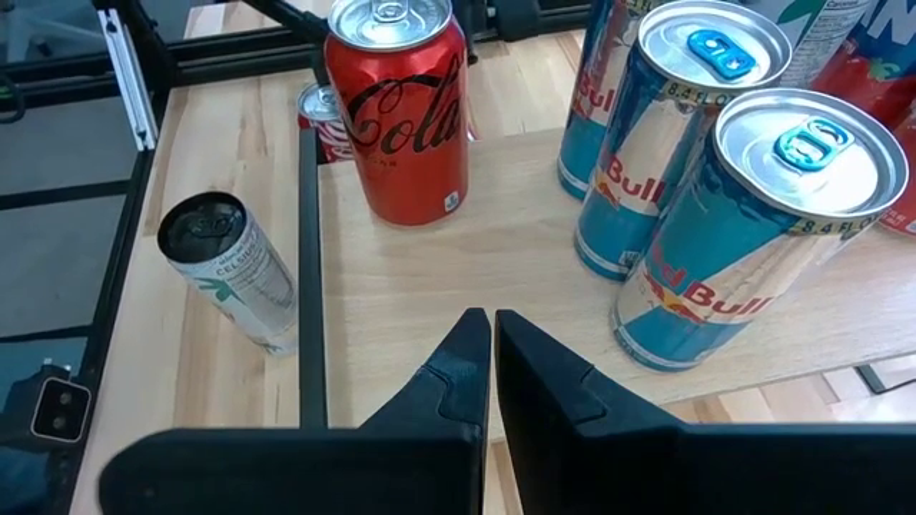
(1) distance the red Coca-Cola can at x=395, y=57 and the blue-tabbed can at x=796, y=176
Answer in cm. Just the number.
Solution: 14.8
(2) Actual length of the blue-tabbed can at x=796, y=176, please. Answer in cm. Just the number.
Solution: 13.4
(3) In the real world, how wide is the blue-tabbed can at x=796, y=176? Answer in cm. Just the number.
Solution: 5.0
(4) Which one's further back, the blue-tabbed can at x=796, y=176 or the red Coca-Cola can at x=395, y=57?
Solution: red Coca-Cola can
